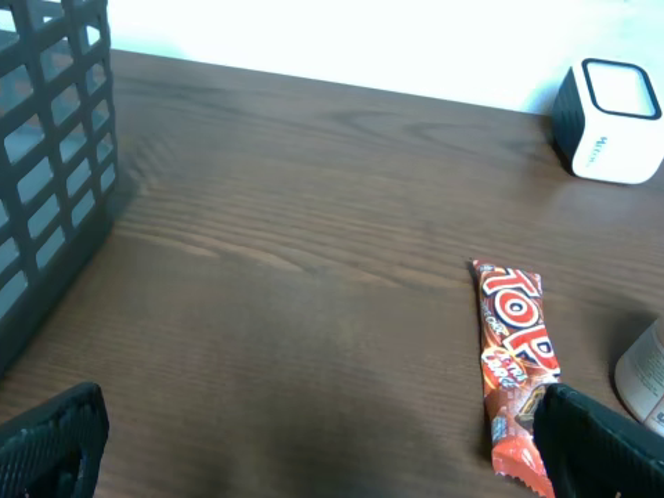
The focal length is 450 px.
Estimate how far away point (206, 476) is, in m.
0.216
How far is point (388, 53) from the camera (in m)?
0.549
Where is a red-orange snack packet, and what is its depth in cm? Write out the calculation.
Location: (518, 360)
Edges: (485, 381), (558, 375)
Size in the image = √((558 − 485)² + (381 − 375)²) = 73 px
Real size ≈ 4.2 cm
Distance from the camera = focal length × real size ÷ size in the image = 450 × 4.2 ÷ 73 = 25.9 cm
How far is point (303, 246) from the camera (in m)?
0.343
